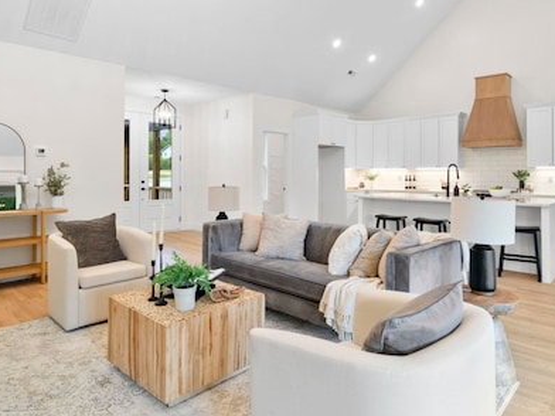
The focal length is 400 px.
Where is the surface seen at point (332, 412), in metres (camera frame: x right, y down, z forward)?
(0.17, 0.63, 1.29)

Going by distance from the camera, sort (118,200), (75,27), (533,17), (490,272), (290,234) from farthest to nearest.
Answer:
(533,17) → (118,200) → (75,27) → (290,234) → (490,272)

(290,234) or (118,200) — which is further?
(118,200)

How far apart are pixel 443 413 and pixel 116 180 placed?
5234mm

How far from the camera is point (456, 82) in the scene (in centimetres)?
791

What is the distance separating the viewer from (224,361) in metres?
2.50

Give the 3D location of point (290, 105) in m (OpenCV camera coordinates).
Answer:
(0.28, -2.10, 7.91)

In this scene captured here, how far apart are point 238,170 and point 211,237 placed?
143 inches

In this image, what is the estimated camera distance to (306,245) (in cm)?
391

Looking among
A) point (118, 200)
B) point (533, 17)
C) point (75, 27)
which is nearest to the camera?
point (75, 27)

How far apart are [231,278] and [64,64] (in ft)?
11.5

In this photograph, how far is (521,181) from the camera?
7.01 m

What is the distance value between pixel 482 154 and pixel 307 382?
7718 millimetres

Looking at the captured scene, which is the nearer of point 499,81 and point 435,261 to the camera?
point 435,261

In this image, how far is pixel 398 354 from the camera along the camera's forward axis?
4.27 ft

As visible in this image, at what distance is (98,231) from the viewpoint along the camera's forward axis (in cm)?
377

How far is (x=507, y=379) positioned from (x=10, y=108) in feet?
17.8

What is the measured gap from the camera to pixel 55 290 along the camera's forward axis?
11.2 ft

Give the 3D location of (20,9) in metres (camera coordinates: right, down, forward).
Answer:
(-2.76, -2.15, 4.13)

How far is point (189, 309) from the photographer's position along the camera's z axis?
7.95ft

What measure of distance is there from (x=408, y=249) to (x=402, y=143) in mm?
6007

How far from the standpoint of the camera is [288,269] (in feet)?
11.2

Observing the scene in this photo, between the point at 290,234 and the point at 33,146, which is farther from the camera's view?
the point at 33,146
